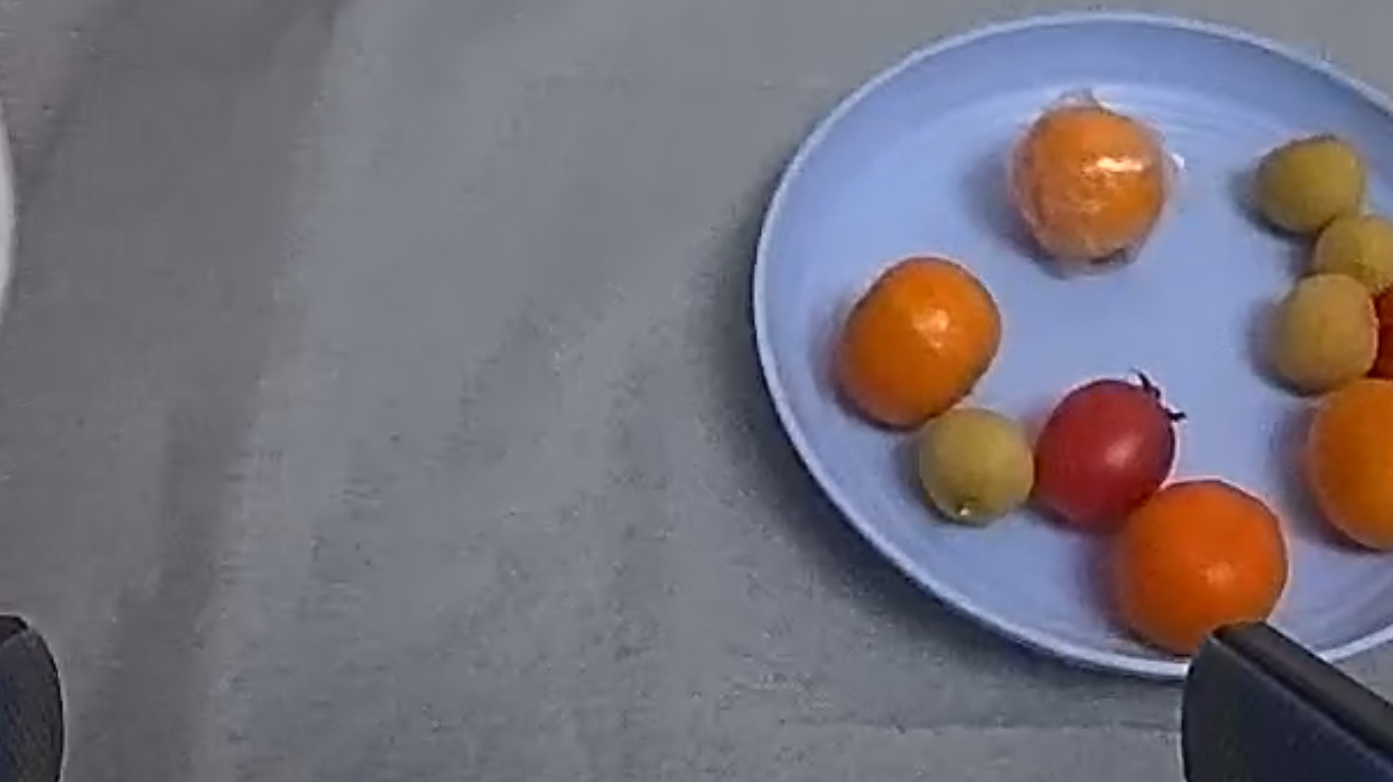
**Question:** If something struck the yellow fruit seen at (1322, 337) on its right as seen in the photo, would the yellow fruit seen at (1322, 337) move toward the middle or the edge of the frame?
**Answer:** The middle

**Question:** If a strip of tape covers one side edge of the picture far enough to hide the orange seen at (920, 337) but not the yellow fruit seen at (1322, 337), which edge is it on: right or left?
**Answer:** Left

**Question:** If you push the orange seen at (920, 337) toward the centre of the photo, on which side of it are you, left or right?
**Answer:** Right

